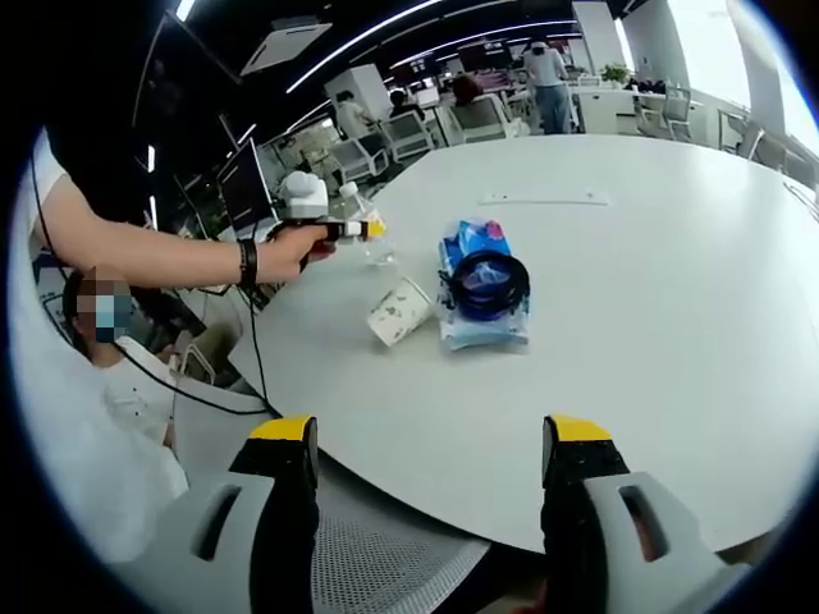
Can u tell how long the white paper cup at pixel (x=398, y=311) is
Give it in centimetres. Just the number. 8.4
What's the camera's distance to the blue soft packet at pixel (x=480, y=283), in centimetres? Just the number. 34.6
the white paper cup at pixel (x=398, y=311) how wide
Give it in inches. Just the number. 2.3
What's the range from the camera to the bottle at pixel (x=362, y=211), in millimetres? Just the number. 459
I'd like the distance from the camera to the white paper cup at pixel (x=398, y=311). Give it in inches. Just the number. 13.5
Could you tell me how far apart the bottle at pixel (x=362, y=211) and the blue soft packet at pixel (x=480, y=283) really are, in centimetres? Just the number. 25.4
